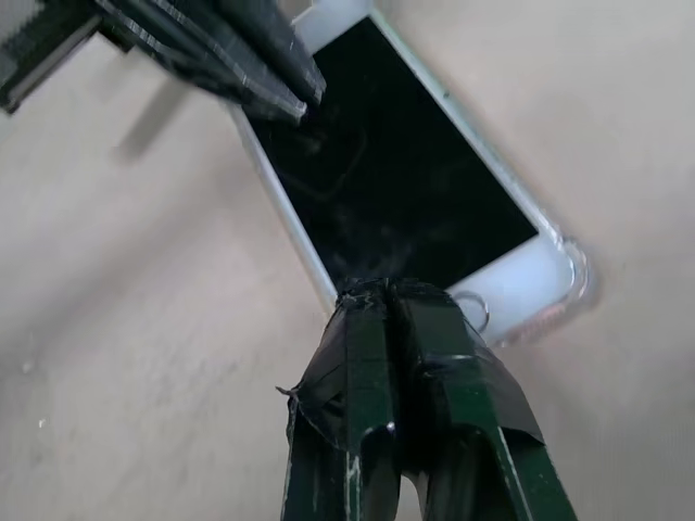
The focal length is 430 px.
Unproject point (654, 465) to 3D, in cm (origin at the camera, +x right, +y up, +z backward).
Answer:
(5.6, -3.7, -7.7)

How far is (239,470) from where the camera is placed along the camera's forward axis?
0.346ft

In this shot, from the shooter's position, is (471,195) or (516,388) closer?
(516,388)

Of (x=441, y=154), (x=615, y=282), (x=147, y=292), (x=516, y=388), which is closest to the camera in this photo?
(x=516, y=388)

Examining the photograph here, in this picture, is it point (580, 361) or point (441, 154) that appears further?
point (441, 154)

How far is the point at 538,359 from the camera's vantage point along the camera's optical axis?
8.8 centimetres

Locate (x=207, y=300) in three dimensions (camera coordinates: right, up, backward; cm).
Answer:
(-3.9, -1.2, -12.3)

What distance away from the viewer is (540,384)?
0.284 feet

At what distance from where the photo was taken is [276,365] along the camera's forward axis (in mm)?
109

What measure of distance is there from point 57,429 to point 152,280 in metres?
0.055

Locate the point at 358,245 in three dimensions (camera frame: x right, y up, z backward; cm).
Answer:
(0.4, 0.4, -11.0)

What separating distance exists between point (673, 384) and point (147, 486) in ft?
0.413

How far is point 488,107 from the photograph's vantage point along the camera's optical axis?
0.107m

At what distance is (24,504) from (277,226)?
0.379 feet

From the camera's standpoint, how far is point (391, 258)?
0.106 m

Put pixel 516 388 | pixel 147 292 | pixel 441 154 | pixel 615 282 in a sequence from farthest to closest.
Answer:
1. pixel 147 292
2. pixel 441 154
3. pixel 615 282
4. pixel 516 388

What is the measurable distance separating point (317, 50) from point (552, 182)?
77 mm

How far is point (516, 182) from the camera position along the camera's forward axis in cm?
10.1

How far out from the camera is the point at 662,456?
7.7 cm

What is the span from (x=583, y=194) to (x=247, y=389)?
3.68 inches

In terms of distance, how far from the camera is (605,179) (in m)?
0.094

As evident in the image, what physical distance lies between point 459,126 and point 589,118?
0.096ft

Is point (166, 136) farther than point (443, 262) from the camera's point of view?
Yes
